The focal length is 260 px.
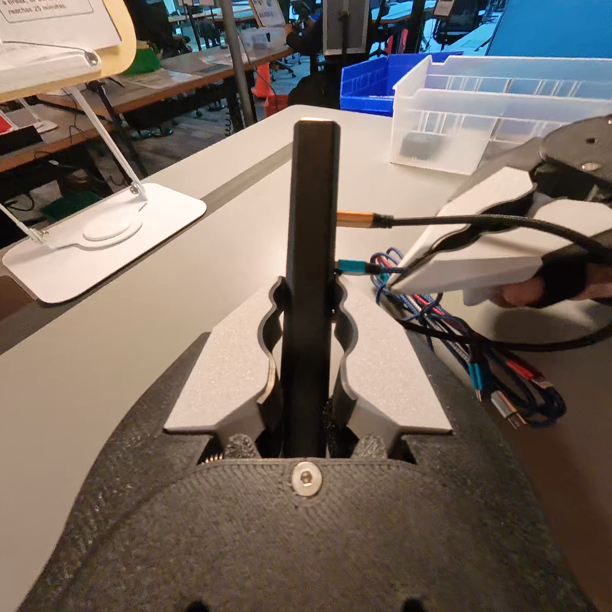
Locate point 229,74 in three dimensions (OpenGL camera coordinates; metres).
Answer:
(-0.476, 1.431, -1.589)

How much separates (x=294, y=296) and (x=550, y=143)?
171 millimetres

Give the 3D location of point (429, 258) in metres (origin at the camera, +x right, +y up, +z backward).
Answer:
(0.064, 0.024, -0.132)

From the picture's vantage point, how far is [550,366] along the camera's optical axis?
0.674ft

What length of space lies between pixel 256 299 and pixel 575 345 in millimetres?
218

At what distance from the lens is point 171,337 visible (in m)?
0.244

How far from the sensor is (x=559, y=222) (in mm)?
122

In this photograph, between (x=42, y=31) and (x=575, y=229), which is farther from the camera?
(x=42, y=31)

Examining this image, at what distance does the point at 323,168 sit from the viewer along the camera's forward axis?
0.124 m

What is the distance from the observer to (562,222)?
12.1 cm

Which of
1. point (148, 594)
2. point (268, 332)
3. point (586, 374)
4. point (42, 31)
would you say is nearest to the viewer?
point (148, 594)

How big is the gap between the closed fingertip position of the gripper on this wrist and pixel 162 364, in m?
0.162

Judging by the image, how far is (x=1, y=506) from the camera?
0.553ft

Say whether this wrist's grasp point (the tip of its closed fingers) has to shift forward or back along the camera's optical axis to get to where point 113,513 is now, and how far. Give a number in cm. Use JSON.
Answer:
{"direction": "back", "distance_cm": 10.4}

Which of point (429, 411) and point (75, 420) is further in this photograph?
point (75, 420)

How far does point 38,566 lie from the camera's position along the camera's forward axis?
0.150 m

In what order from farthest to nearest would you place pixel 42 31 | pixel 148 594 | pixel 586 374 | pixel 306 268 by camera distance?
pixel 42 31, pixel 586 374, pixel 306 268, pixel 148 594

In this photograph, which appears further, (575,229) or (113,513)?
(575,229)

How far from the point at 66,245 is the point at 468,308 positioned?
480mm

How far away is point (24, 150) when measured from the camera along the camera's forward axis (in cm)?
103.3

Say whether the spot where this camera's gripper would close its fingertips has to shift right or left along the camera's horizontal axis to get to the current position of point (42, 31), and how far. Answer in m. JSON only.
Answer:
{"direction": "left", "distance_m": 0.270}

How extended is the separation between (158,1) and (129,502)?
14.329 feet

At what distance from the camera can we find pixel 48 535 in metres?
0.158

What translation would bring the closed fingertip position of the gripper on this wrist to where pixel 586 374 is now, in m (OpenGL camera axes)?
(0.218, -0.069, -0.047)

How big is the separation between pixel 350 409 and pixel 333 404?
0.017 m

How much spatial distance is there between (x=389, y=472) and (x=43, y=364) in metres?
0.314

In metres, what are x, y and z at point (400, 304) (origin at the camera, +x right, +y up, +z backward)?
(0.092, 0.001, -0.249)
